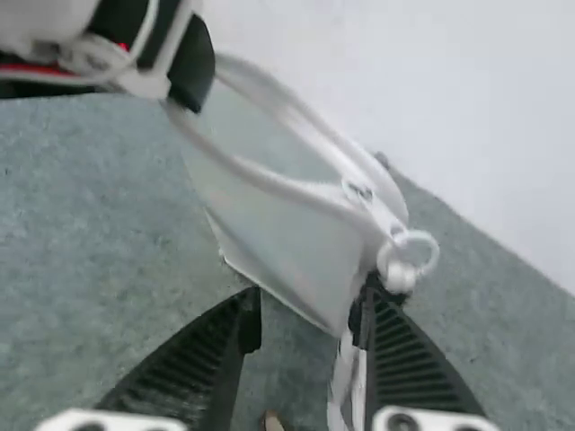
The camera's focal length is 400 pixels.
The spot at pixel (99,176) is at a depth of 39.0cm.
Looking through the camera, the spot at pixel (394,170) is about 54.4cm away.
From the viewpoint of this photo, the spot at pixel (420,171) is 52.2cm away.
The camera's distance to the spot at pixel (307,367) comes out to 27.7cm.
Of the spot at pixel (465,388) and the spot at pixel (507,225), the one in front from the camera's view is the spot at pixel (465,388).
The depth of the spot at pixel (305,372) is 27.3cm.
